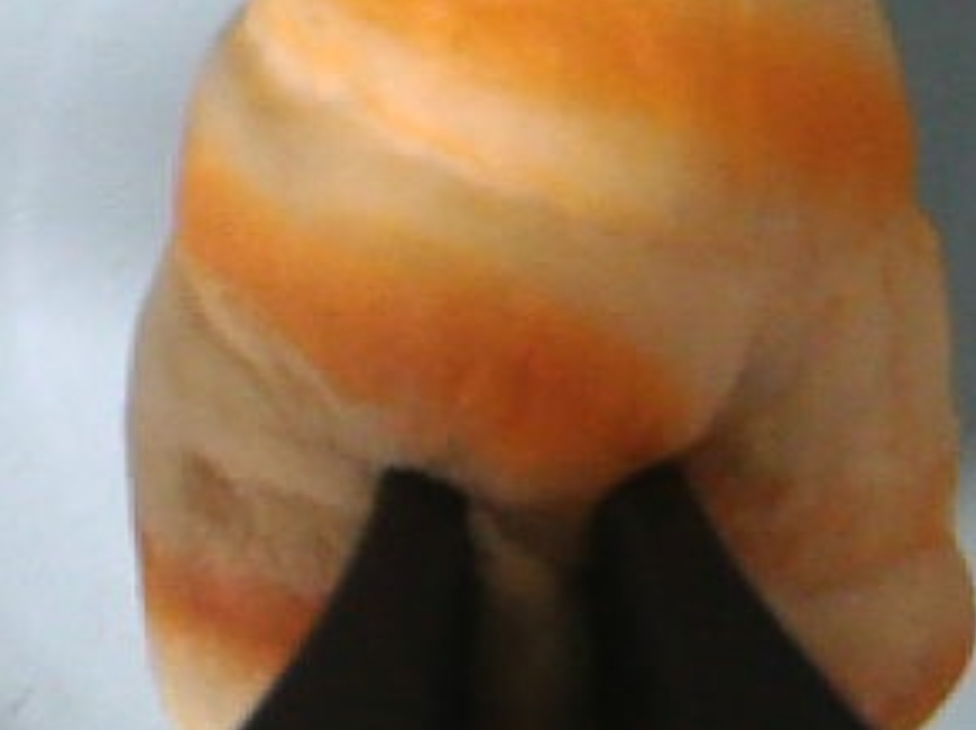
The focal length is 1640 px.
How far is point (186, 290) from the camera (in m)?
0.12
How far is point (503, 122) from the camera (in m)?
0.11
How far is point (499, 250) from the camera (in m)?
0.11
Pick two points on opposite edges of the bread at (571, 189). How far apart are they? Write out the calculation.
Actual size ≈ 5.6 cm
Endpoints: (177, 226), (910, 158)
Size in pixels = √((910 − 177)² + (226 − 158)²) = 736 px
